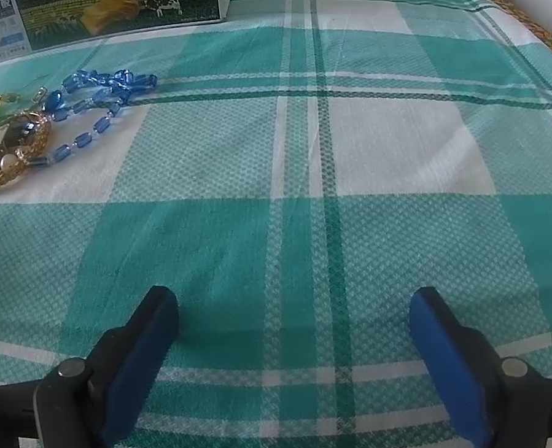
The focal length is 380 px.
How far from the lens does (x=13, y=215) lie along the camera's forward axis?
151mm

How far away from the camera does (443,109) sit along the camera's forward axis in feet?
0.62

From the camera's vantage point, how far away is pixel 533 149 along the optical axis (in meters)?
0.17

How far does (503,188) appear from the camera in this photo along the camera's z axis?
15.2 cm

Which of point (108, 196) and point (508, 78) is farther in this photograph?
point (508, 78)

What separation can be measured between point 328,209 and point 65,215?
4.54 inches

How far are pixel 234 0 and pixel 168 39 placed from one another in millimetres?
93

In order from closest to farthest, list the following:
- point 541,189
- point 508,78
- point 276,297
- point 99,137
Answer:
1. point 276,297
2. point 541,189
3. point 99,137
4. point 508,78

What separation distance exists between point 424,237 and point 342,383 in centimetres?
6.5

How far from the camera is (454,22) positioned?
0.905ft

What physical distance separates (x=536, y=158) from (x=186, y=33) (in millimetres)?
261

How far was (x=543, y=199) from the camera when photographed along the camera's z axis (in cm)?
14.6

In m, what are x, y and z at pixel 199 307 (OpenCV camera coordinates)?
(-0.026, 0.028, 0.124)

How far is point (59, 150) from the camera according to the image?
6.76 inches

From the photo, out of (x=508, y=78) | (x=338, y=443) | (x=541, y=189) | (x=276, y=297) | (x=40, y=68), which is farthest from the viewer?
(x=40, y=68)

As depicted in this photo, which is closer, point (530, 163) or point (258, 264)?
point (258, 264)

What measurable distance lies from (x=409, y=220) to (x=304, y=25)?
197 mm

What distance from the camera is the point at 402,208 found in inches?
5.82

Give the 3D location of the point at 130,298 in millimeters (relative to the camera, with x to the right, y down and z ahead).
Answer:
(-52, 27, 126)

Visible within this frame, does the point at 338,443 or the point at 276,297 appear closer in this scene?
the point at 338,443

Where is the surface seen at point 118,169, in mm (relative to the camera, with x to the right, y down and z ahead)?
(-75, -25, 168)

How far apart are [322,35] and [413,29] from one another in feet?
0.26

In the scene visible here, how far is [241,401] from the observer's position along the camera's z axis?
10.4 centimetres
